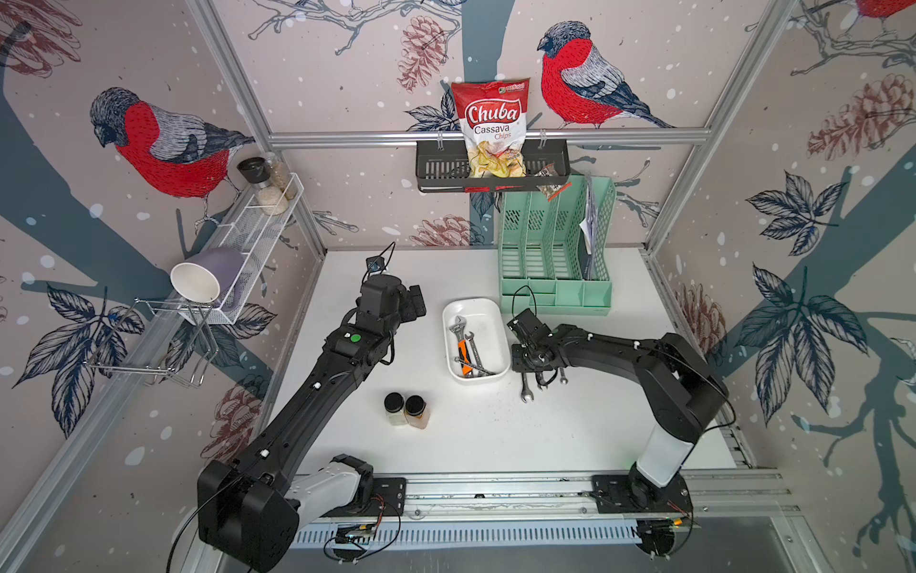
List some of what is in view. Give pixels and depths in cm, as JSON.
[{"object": "black lid orange spice jar", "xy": [417, 414], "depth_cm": 77.3}, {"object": "black lid white jar", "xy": [256, 170], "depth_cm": 79.2}, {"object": "chrome wire cup rack", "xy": [172, 343], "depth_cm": 67.4}, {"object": "clear glass jar", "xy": [279, 174], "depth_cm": 86.4}, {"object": "black wire hanging basket", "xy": [441, 165], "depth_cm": 96.5}, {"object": "red Chuba chips bag", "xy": [492, 114], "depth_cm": 81.9}]
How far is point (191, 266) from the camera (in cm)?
61.1
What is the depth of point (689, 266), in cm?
109.1
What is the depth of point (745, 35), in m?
0.783
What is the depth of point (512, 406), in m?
0.877
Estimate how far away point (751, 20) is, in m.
0.768
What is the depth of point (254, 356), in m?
0.918
